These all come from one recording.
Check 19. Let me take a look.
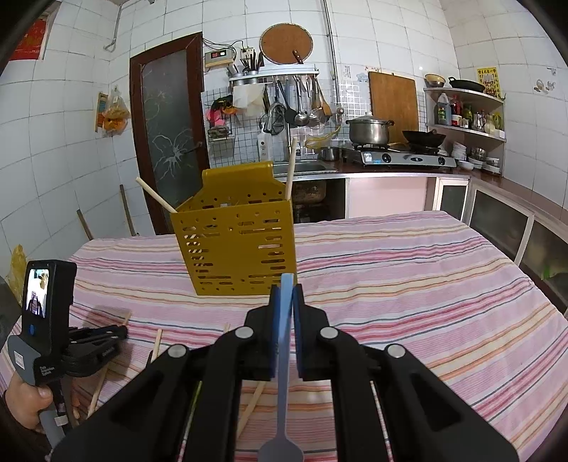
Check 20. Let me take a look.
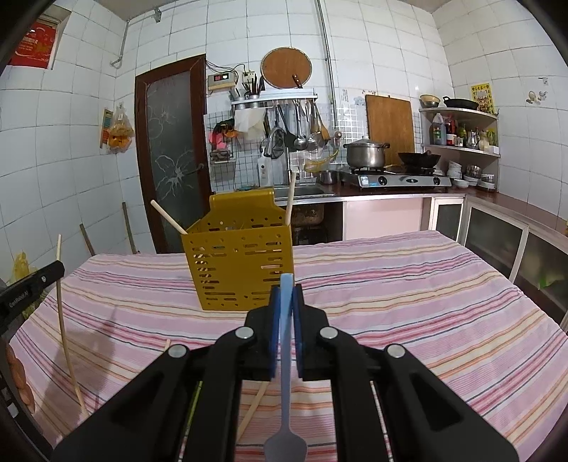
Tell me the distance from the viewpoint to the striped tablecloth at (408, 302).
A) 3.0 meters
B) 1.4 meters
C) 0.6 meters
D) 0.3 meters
D
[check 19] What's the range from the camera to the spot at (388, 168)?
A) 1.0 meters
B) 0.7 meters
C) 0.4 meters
A
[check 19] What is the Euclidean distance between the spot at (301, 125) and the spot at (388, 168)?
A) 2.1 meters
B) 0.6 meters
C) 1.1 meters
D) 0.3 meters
B
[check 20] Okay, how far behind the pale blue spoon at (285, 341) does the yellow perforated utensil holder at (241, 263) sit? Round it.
0.2 meters
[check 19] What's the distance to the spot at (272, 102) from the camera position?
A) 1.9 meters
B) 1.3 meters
B
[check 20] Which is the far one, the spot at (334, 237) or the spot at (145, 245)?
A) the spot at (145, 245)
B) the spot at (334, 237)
A
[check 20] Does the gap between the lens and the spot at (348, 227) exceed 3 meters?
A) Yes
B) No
B
